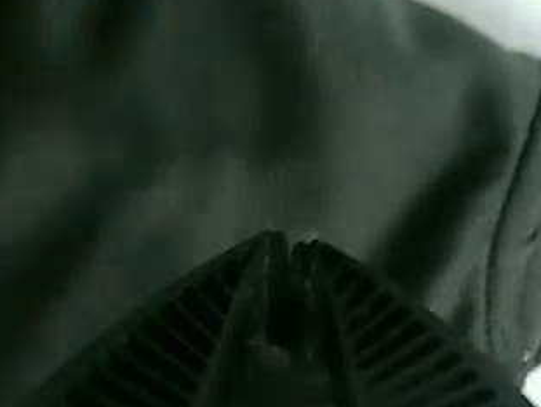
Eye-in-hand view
1. Camera distance of the surface at (x=465, y=399)? Roughly is fine. Tell me briefly.
4 inches, roughly.
2. Could you estimate how far the surface at (x=202, y=68) is from the camera? Roughly is fine. Tell me briefly.
6 inches.
3. depth from camera for the surface at (x=287, y=176)
Roughly is fine. Tell me briefly.
That's 6 inches.
4. Say whether the surface at (x=277, y=4) is located less than 3.7 inches from the camera that shot this. Return a boolean.
False
5. Would you say the surface at (x=63, y=183) lies more than 9 inches from where the camera is? Return a boolean.
False
